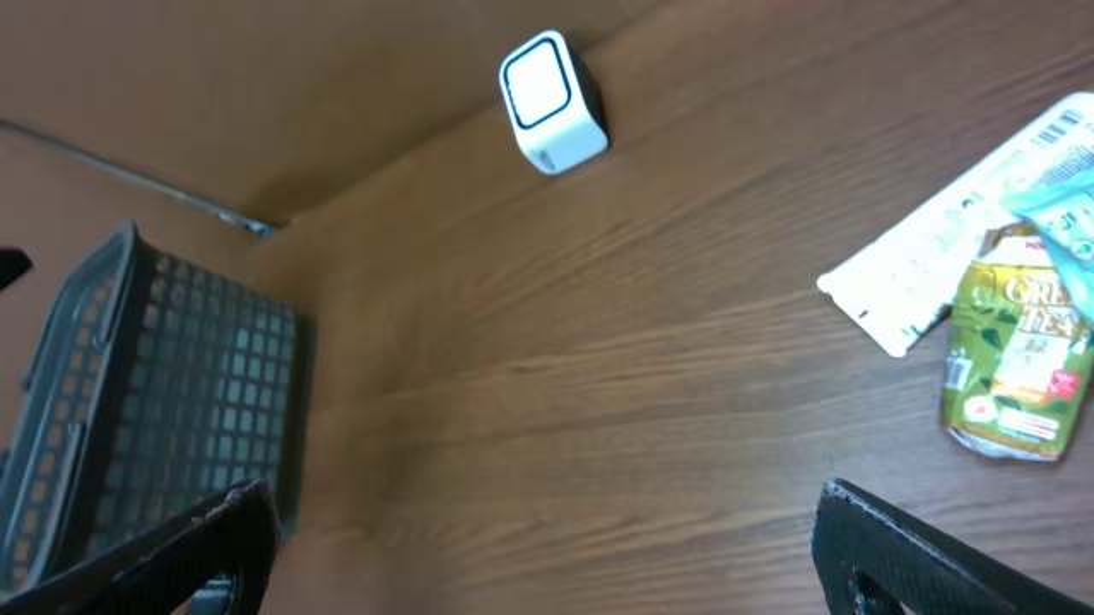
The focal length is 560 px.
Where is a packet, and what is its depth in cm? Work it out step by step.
Location: (1019, 357)
Edge pixels: (1008, 457), (1035, 231)
Size in the image = sqrt((1035 - 1008)^2 + (457 - 231)^2) = 228 px
Physical size ≈ 12.9 cm
Depth = focal length * physical size / size in the image = 560 * 12.9 / 228 = 31.7 cm
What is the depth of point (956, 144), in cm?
40.8
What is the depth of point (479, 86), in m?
0.750
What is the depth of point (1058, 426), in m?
0.302
